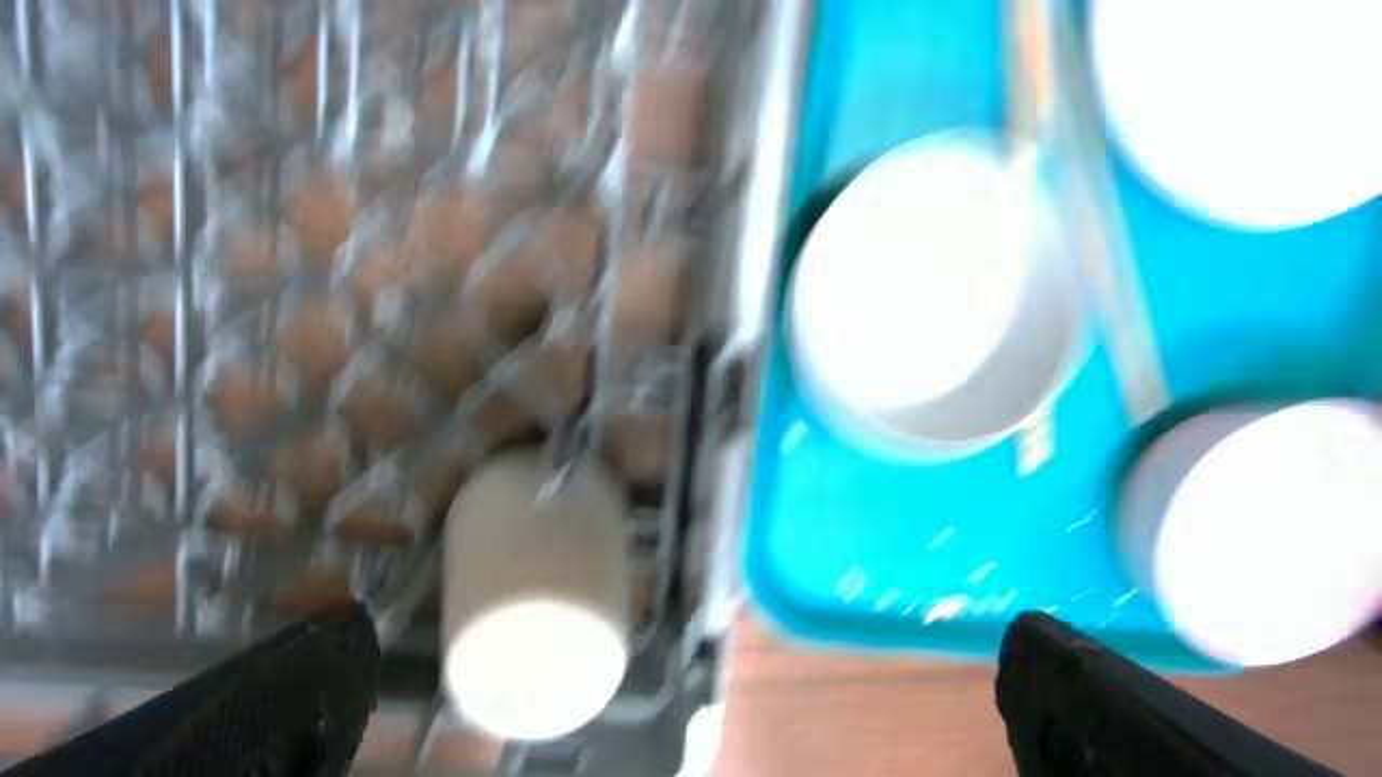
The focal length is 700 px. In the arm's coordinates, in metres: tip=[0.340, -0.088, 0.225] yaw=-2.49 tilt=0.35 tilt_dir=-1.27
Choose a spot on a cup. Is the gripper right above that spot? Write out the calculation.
Cup: at (532, 605)
Spot straight below the gripper: (628, 408)
Gap right in the image ≈ -0.032 m
Gap up in the image ≈ -0.046 m
Image right, in the arm's axes = (cos(yaw), sin(yaw)) = (cos(-2.49), sin(-2.49)) = (-0.795, -0.606)
Image up, in the arm's axes = (-sin(yaw), cos(yaw)) = (0.606, -0.795)
Move = gap right × image right + gap up × image up = -0.032 × (-0.795, -0.606) + (-0.046) × (0.606, -0.795) = (-0.002, 0.056) m
Target = tip + move = (0.340, -0.088) + (-0.002, 0.056) = (0.338, -0.032) m
Length of the move = √((-0.002)² + 0.056²) = 0.056 m
Lined up (within 0.02 m)? 0.056 ≥ 0.02, so no
